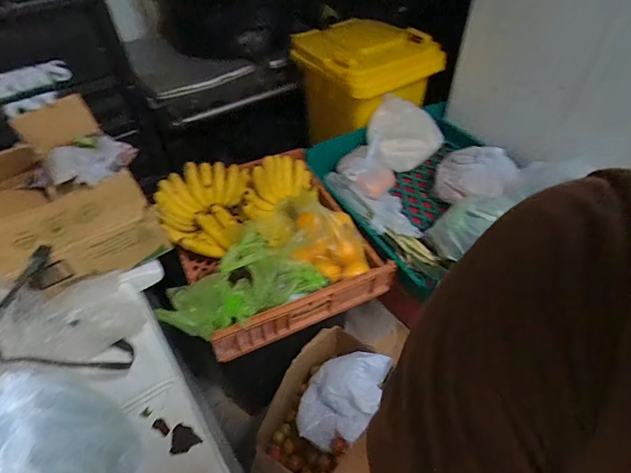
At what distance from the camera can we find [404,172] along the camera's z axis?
150.3 centimetres

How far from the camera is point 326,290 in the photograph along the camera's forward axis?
2.996 feet

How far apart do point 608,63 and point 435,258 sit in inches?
28.44

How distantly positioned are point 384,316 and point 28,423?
1414 mm

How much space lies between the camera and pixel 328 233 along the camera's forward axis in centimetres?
94.8

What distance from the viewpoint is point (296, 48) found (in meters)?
1.394

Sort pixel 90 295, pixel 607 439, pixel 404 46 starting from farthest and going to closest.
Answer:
pixel 404 46 → pixel 90 295 → pixel 607 439

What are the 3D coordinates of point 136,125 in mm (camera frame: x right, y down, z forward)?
(-567, -353, 1215)

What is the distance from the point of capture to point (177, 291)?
2.957ft

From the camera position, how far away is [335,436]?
3.796ft

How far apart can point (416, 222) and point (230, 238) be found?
58.8 centimetres

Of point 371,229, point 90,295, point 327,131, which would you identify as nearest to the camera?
point 90,295

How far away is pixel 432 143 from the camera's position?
147.9 cm

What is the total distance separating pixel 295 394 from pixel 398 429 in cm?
118.4

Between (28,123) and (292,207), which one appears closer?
(28,123)

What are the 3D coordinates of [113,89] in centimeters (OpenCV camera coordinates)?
(-58.6, -42.8, 111.1)

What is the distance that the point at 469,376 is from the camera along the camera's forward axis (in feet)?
0.588

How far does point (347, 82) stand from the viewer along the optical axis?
54.64 inches

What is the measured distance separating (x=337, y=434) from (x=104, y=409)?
0.813 meters

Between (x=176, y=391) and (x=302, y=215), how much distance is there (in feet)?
1.906

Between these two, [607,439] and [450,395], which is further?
[450,395]

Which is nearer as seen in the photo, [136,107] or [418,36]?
[136,107]

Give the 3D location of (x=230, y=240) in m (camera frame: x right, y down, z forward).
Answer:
(-0.239, 0.010, 1.074)
